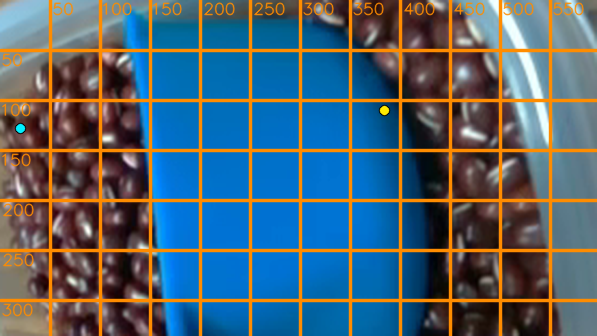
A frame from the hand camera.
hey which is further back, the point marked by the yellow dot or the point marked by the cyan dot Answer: The point marked by the cyan dot
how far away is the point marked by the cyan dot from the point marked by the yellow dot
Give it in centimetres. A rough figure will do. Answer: ~10cm
